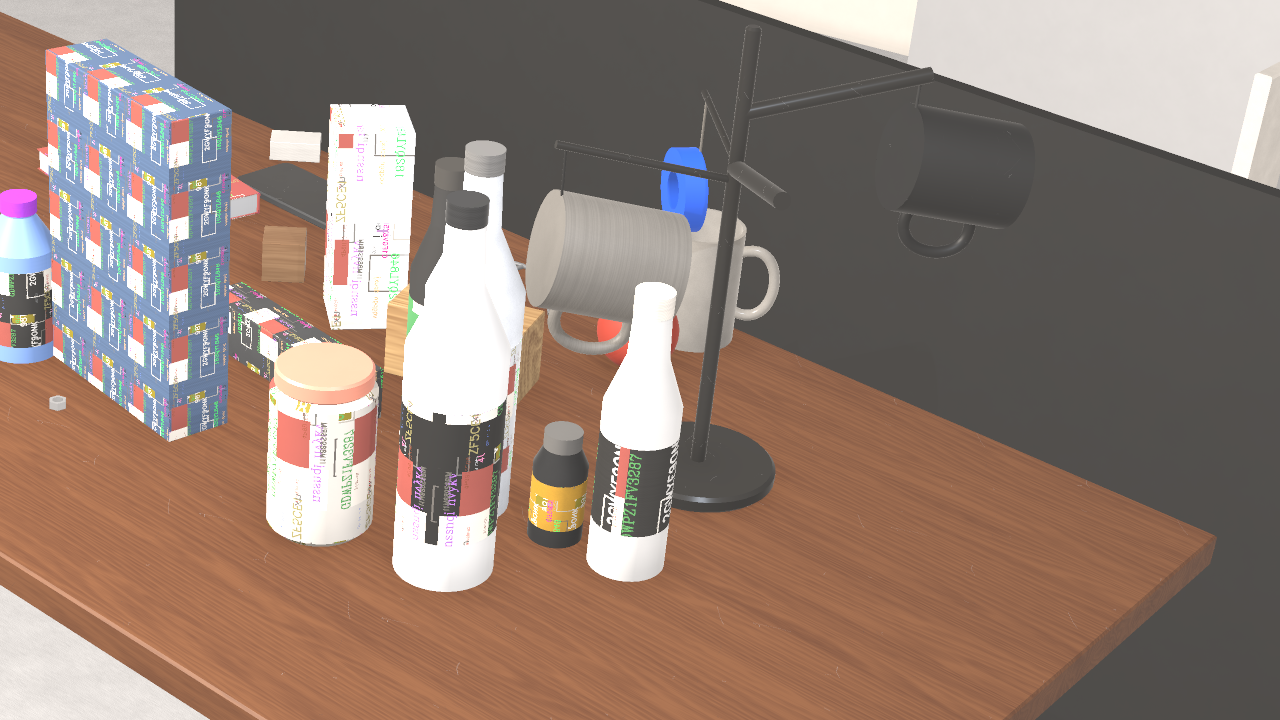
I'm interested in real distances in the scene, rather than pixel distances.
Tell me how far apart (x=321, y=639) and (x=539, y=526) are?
21.0cm

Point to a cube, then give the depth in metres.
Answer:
(284, 254), 2.034 metres

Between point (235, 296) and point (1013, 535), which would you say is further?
point (235, 296)

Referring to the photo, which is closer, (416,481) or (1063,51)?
(416,481)

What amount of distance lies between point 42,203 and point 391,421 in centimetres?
53.2

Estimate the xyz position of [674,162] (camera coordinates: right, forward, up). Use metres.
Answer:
(0.028, 1.777, 0.161)

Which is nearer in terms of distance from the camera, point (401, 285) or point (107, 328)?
point (107, 328)

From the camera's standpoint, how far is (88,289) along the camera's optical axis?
1.801 meters

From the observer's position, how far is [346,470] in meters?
1.626

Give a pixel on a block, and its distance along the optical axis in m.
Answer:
(295, 146), 2.294 m

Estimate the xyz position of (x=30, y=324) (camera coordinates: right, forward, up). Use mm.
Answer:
(-515, 1846, 30)

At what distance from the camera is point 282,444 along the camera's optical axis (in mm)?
1618

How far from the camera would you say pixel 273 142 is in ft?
7.514

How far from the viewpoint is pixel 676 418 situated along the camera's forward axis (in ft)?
5.267

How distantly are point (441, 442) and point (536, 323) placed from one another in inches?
13.22

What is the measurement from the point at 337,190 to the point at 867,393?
0.505 metres

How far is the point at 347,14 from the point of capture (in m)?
2.741

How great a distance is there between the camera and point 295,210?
2.177 metres

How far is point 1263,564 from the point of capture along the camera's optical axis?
2179 millimetres
